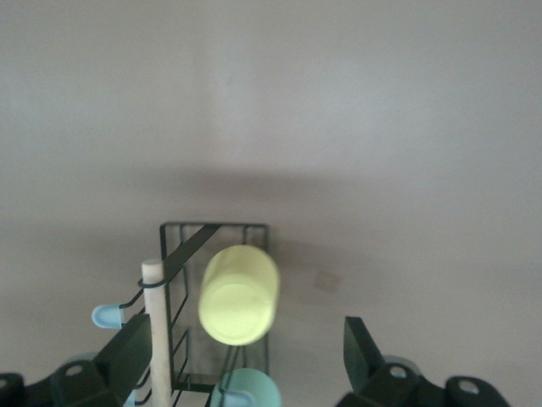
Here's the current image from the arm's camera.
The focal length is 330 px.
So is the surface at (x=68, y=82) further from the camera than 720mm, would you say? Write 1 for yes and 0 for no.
0
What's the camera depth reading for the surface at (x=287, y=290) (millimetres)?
404mm
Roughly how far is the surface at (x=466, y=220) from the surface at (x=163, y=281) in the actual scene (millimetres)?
329mm
